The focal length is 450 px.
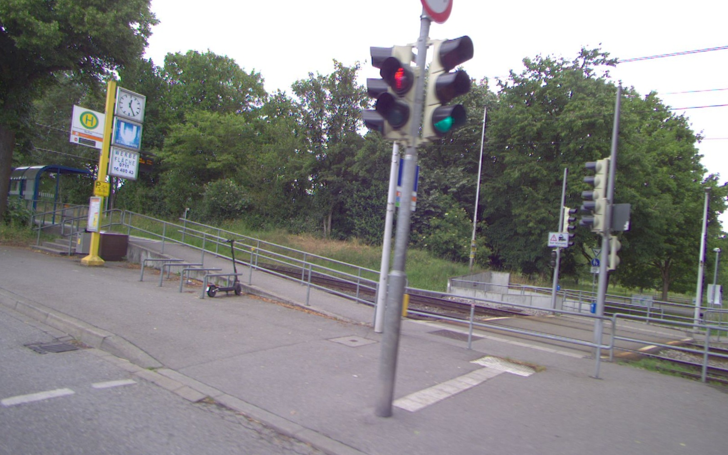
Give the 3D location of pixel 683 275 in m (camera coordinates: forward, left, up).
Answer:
(54.02, -40.42, -5.81)

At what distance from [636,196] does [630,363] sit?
1299 cm

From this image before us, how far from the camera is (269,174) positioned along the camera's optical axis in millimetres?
29720

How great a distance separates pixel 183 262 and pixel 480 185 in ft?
52.7

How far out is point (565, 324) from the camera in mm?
13265

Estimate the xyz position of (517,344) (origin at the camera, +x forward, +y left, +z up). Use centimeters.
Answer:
(893, -315, -231)

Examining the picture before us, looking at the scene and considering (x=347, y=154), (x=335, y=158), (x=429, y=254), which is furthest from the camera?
(x=347, y=154)

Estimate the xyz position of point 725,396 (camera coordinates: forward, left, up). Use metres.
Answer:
(6.30, -5.44, -2.44)

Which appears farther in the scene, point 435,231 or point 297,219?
point 297,219

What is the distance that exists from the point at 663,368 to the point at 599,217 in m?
3.21

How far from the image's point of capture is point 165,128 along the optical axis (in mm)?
39152

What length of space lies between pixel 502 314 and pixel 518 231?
25.3ft

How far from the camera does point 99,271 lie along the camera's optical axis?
11687 mm

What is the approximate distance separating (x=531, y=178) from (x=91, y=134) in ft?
64.8

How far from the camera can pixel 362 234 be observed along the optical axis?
25075 millimetres

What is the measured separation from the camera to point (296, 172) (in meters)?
27.2

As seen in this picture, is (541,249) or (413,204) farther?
(541,249)

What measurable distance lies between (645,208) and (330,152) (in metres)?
15.7

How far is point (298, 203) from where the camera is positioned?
29825 mm

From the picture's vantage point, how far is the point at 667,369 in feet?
27.2

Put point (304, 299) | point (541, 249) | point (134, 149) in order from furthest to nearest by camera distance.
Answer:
point (541, 249), point (134, 149), point (304, 299)

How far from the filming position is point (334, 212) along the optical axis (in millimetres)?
27197

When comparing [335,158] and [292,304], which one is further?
[335,158]
